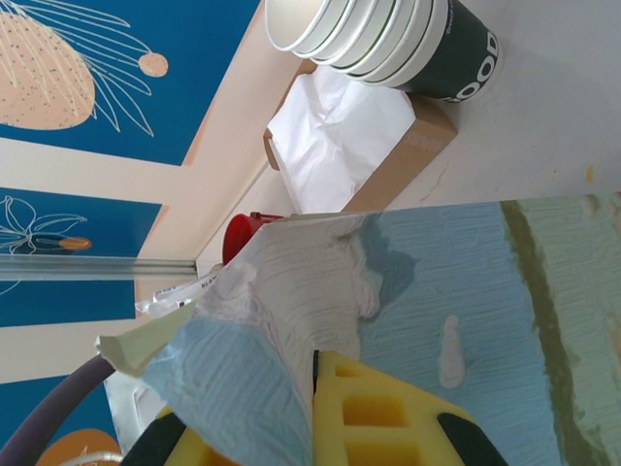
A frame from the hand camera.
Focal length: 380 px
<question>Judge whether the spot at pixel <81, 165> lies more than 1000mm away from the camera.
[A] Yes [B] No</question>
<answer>B</answer>
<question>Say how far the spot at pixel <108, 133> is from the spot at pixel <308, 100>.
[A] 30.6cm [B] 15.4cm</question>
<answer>A</answer>
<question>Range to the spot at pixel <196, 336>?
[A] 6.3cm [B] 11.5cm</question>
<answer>A</answer>
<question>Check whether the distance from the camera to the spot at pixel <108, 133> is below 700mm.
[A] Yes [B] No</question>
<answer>A</answer>
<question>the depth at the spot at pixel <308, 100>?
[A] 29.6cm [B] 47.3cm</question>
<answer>B</answer>
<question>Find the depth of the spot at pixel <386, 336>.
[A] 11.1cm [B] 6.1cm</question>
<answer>A</answer>
